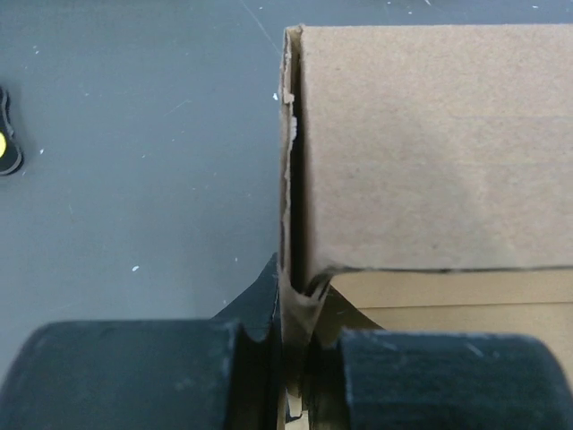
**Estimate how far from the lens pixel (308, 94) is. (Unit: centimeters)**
About 6.6 centimeters

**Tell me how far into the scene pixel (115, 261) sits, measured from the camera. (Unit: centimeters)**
About 22.0 centimeters

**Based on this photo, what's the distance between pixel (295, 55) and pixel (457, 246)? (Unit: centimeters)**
About 5.1 centimeters

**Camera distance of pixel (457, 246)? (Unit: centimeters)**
About 5.2 centimeters

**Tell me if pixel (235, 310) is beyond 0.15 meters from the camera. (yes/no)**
No

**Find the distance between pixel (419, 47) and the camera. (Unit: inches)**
About 2.8 inches

